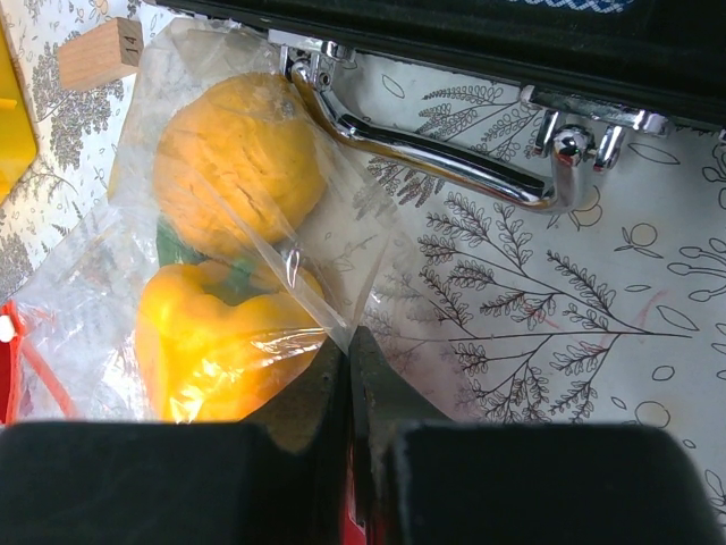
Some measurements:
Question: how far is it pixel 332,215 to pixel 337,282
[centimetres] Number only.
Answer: 2.9

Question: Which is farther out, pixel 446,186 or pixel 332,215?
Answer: pixel 332,215

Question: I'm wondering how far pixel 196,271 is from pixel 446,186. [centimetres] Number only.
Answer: 9.3

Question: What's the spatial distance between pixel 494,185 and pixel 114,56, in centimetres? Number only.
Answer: 22.8

